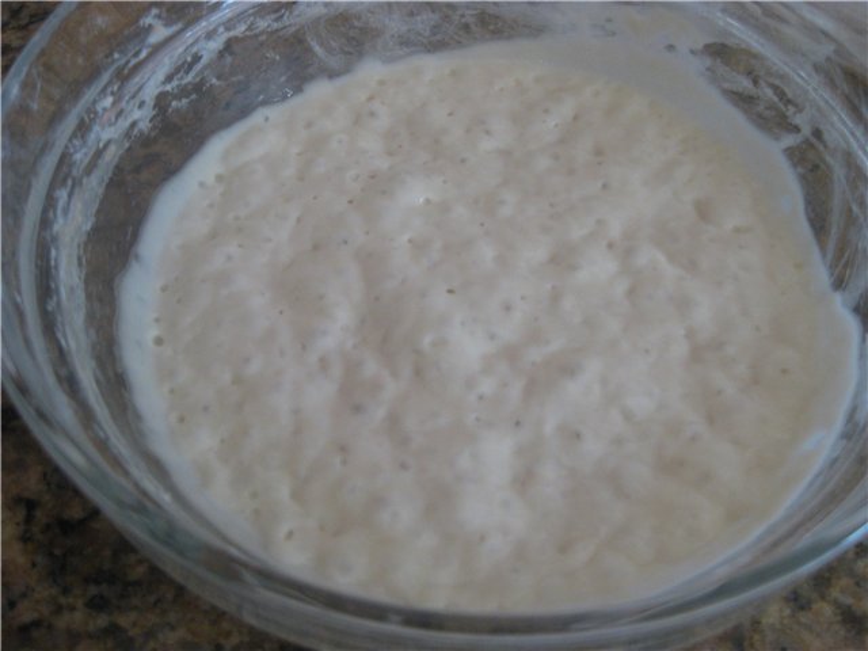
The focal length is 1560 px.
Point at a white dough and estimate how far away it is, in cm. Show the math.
Location: (488, 332)
Edge pixels: (125, 300), (852, 365)
Size in pixels = √((852 − 125)² + (365 − 300)²) = 730 px
True size ≈ 18.5 cm
Distance from the camera = focal length × true size / size in pixels = 1560 × 18.5 / 730 = 39.5 cm
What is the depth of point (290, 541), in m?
0.36
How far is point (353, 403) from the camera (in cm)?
37.7
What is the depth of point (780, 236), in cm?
43.0
